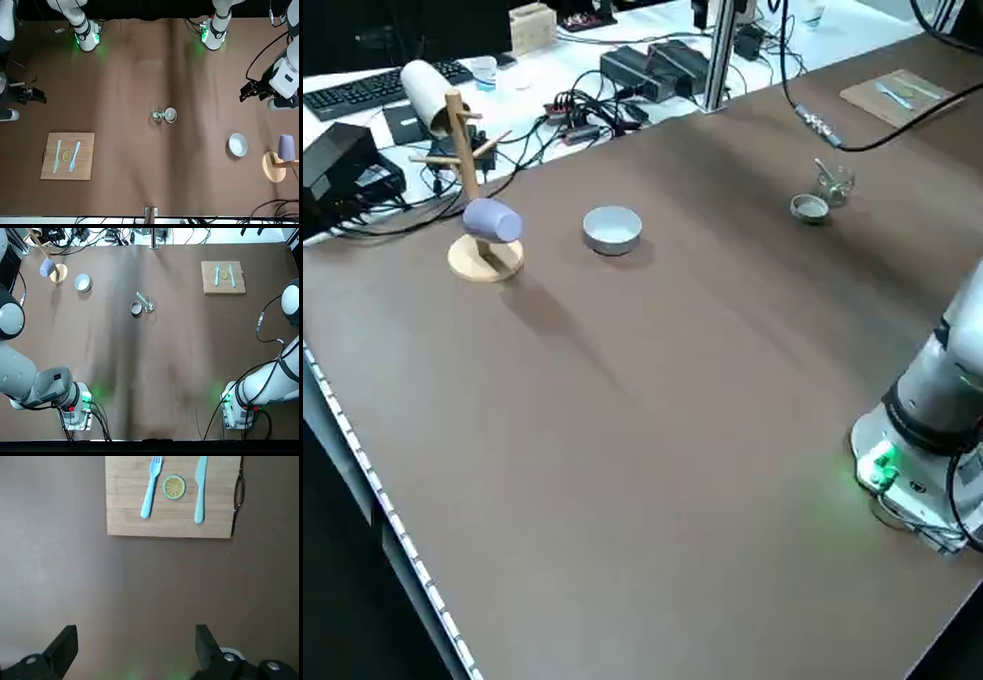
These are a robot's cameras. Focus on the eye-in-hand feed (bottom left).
> Width across the lemon slice at column 175, row 487, please. Give it in centimetres.
6 cm, roughly.
> In this picture, how far from the camera is the wooden cutting board at column 128, row 509 (centimetres)?
That's 52 cm.
